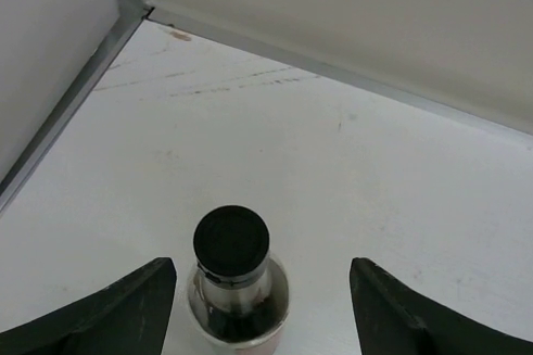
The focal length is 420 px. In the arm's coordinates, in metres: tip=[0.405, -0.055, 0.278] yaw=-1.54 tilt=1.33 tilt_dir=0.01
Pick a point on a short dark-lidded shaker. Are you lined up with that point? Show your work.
Short dark-lidded shaker: pixel (237, 282)
Spot straight below the gripper: (251, 327)
Gap right in the picture ≈ -0.009 m
Gap up in the picture ≈ 0.004 m
Picture right, in the arm's axes = (cos(yaw), sin(yaw)) = (cos(-1.54), sin(-1.54)) = (0.031, -1.000)
Picture up, in the arm's axes = (-sin(yaw), cos(yaw)) = (1.000, 0.031)
Move = gap right · picture right + gap up · picture up = -0.009 · (0.031, -1.000) + 0.004 · (1.000, 0.031) = (0.004, 0.009) m
Goal = tip + move = (0.405, -0.055) + (0.004, 0.009) = (0.409, -0.046) m
Distance to move = √(0.004² + 0.009²) = 0.010 m
Lined up (within 0.02 m)? 0.010 < 0.02, so yes
